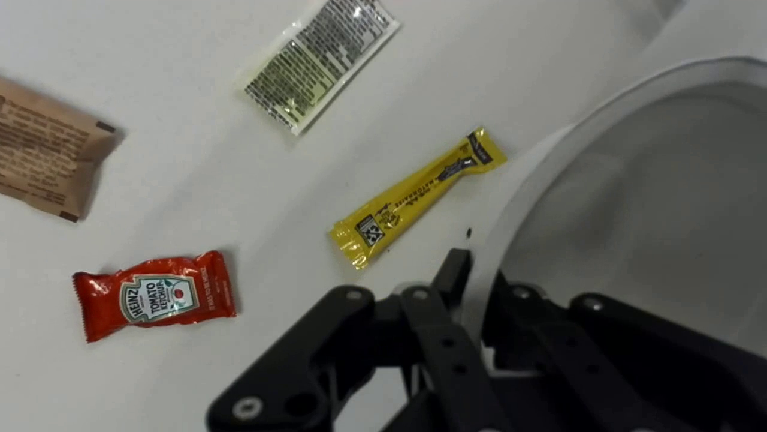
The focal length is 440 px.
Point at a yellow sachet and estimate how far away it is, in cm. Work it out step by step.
Position in the image: (420, 195)
Edges: (342, 252), (491, 139)
Apparent size = √((491 − 342)² + (252 − 139)²) = 187 px
Real size ≈ 11.0 cm
Distance from the camera = focal length × real size ÷ apparent size = 440 × 11.0 ÷ 187 = 25.9 cm
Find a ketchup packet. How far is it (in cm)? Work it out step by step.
Position in the image: (157, 295)
Edges: (148, 260), (160, 326)
Apparent size = √((160 − 148)² + (326 − 260)²) = 67 px
Real size ≈ 3.5 cm
Distance from the camera = focal length × real size ÷ apparent size = 440 × 3.5 ÷ 67 = 23.0 cm
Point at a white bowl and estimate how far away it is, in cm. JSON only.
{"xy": [671, 198], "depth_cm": 18.5}
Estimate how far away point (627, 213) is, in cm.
19.1
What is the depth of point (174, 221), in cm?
21.6
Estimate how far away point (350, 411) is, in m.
0.10
